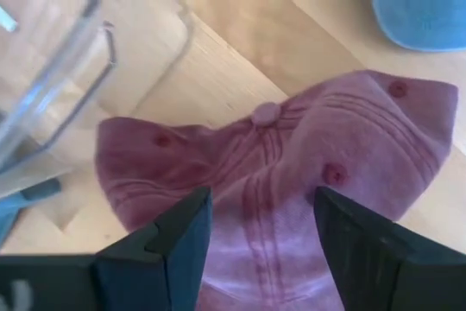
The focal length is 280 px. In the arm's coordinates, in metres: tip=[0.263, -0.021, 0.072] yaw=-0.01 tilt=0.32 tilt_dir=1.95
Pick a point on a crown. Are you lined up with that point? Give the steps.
Crown: at (261, 187)
Where the gripper would land: (268, 195)
Error right in the picture ~ -0.003 m
Error up in the picture ~ 0.004 m
Picture right, in the arm's axes = (cos(yaw), sin(yaw)) = (cos(-0.01), sin(-0.01)) = (1.000, -0.010)
Picture up, in the arm's axes = (-sin(yaw), cos(yaw)) = (0.010, 1.000)
Move = error right * picture right + error up * picture up = -0.003 * (1.000, -0.010) + 0.004 * (0.010, 1.000) = (-0.003, 0.004) m
Target = tip + move = (0.263, -0.021) + (-0.003, 0.004) = (0.260, -0.017) m
Length of the move = sqrt((-0.003)**2 + 0.004**2) = 0.005 m
Lined up (within 0.02 m)? 0.005 < 0.02, so yes
